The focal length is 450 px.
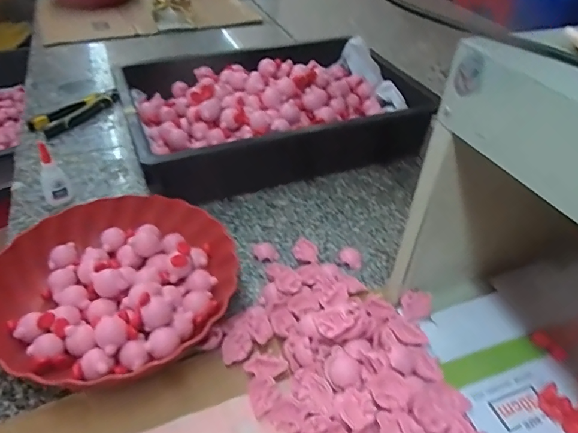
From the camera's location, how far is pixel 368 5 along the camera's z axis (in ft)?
3.762

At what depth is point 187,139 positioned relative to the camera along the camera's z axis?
63.2 centimetres

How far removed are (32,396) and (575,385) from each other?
1.556 feet

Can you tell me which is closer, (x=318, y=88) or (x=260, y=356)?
(x=260, y=356)

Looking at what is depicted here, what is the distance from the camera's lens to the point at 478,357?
41.5 cm

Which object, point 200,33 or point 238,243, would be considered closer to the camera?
point 238,243

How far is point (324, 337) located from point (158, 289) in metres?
0.169

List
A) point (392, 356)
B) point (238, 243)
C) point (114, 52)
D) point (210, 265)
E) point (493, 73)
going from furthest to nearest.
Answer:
point (114, 52) > point (238, 243) > point (210, 265) > point (392, 356) > point (493, 73)

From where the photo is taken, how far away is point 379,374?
367 mm

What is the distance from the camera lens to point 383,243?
560mm

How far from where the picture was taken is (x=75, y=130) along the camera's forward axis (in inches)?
28.95

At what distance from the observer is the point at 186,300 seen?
45.1cm

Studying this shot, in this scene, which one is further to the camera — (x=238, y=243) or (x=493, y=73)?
(x=238, y=243)

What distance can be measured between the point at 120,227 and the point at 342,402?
32.2 cm

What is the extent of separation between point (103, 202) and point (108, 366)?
8.10 inches

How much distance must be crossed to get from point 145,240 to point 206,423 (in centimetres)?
20.3

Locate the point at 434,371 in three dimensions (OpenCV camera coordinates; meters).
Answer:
(0.127, 0.135, 0.393)

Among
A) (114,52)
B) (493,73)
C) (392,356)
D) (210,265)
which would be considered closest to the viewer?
(493,73)

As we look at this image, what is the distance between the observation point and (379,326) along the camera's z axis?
1.422 ft

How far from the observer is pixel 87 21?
1110mm

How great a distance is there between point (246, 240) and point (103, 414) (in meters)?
0.245

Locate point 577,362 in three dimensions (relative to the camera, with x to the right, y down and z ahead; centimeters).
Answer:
(26.3, 13.3, 41.2)

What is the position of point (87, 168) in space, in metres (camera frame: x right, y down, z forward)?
(-0.294, -0.069, 0.658)
